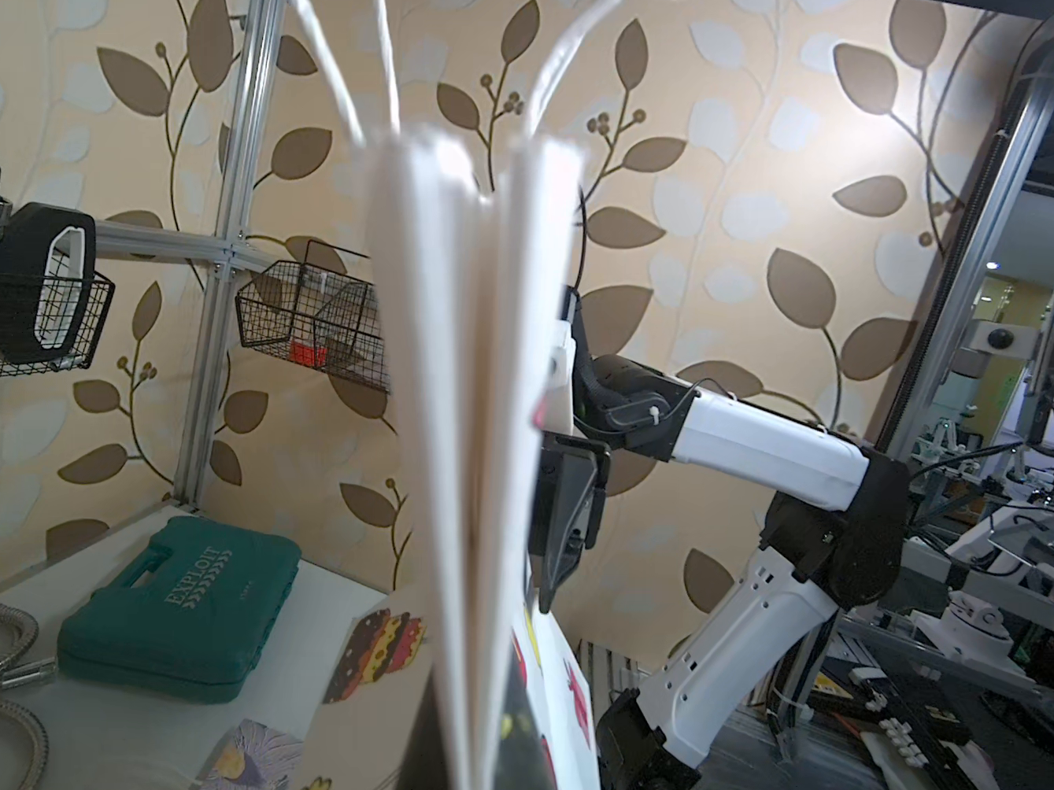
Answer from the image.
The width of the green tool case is 193 mm.
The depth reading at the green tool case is 569 mm.
